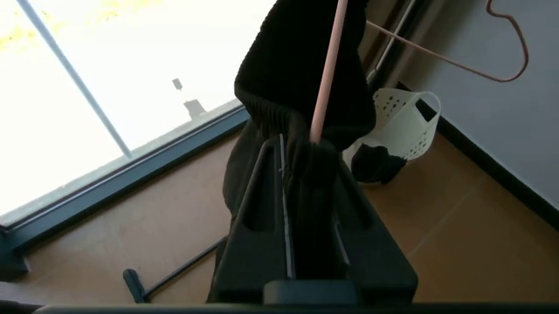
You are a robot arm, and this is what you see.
Pixel [553, 231] appears at a camera distance of 1.38 metres.
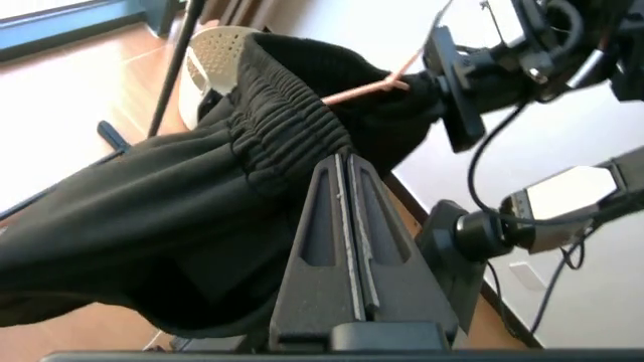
Pixel [72, 152] appears at a camera distance of 1.08 metres.
